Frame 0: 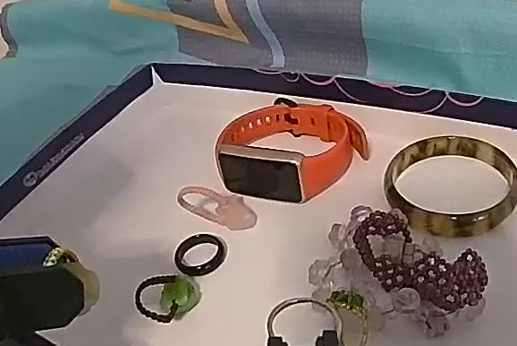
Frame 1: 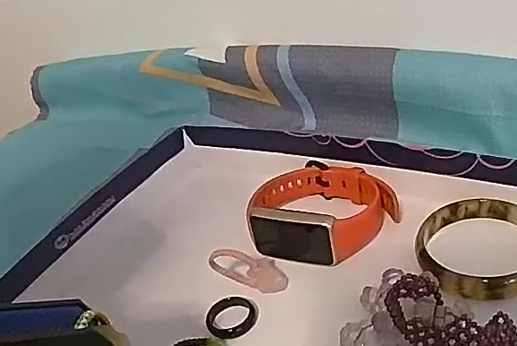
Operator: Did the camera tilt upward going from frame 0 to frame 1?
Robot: yes
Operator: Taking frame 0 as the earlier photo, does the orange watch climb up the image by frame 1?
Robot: no
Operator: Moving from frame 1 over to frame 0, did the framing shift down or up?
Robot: down
